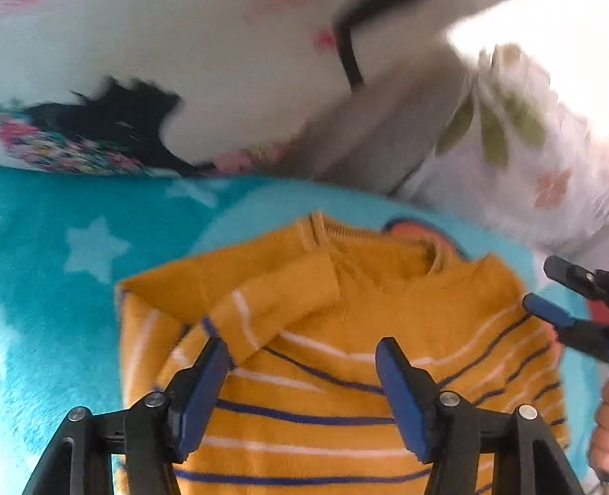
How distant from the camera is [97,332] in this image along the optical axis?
0.147 meters

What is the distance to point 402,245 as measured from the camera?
0.848ft

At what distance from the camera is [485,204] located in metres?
0.296

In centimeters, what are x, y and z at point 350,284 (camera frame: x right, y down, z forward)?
(3.4, 2.7, 20.8)

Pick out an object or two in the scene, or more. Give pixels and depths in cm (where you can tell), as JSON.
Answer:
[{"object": "pillow", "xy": [166, 49], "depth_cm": 8.7}, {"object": "teal blanket", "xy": [27, 280]}]

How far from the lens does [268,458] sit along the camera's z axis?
4.85 inches

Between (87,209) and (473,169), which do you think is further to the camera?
(473,169)

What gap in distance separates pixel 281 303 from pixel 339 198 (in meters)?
0.146

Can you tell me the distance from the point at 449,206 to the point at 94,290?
372 mm

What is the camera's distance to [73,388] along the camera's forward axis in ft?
0.401

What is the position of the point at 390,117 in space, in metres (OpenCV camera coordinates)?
(0.085, -0.131, 0.256)

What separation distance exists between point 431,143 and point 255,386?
10.35 inches

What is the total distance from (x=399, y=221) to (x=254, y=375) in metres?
0.212

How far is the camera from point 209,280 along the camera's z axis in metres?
0.184

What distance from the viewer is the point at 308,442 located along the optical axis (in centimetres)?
13.6

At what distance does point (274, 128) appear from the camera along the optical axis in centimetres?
17.8

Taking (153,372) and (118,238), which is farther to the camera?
(118,238)

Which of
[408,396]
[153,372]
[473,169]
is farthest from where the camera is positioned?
[473,169]
